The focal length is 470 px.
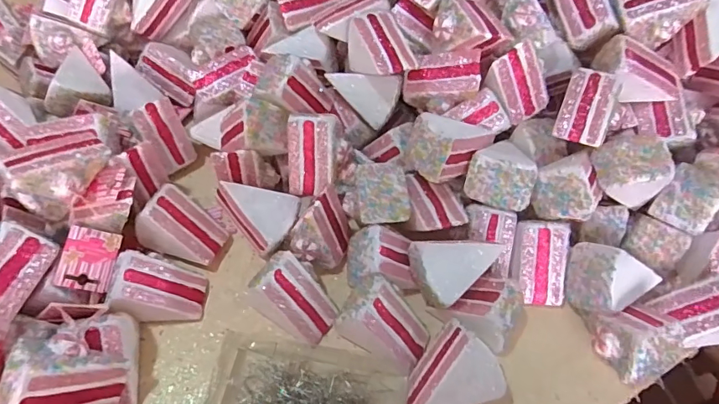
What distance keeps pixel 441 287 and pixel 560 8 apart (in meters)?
0.40

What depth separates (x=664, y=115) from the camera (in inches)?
22.21

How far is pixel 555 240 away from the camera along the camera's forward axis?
20.13 inches

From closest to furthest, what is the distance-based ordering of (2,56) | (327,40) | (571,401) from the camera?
(571,401) < (327,40) < (2,56)

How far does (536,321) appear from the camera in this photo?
516mm

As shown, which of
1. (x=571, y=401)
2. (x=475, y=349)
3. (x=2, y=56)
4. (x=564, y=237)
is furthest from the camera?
(x=2, y=56)

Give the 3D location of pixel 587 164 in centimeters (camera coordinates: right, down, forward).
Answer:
(25.0, -4.1, 51.5)

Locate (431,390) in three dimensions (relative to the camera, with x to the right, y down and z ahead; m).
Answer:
(0.064, 0.166, 0.414)

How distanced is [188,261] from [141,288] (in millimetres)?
64

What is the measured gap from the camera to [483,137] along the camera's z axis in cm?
51.7

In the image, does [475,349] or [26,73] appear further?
[26,73]

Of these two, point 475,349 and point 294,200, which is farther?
point 294,200

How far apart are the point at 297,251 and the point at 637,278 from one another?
35.5cm

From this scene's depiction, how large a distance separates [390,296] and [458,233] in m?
0.12

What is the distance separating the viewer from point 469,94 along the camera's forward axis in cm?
52.8

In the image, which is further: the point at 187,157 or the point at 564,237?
the point at 187,157

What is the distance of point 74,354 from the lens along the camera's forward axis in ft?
1.27

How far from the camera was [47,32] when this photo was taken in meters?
0.63

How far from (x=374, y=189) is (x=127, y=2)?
0.47 m

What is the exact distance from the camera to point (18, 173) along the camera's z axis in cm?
43.8

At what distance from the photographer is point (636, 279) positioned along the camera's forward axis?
1.594 ft

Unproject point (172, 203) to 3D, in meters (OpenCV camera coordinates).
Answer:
(-0.205, 0.001, 0.514)

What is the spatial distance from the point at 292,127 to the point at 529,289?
1.037ft
